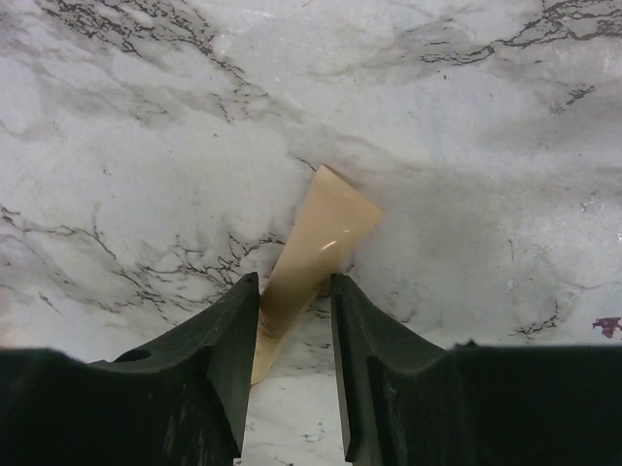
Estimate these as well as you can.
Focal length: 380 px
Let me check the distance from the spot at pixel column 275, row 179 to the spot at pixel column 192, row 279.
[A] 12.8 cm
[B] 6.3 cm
B

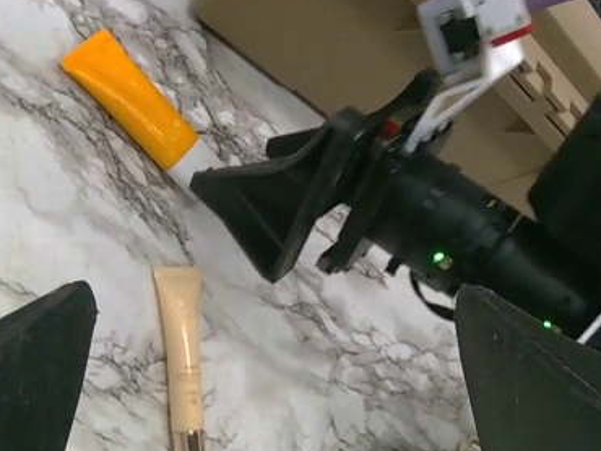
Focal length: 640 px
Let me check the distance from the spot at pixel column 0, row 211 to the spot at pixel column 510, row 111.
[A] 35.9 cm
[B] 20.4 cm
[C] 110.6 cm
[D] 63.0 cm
A

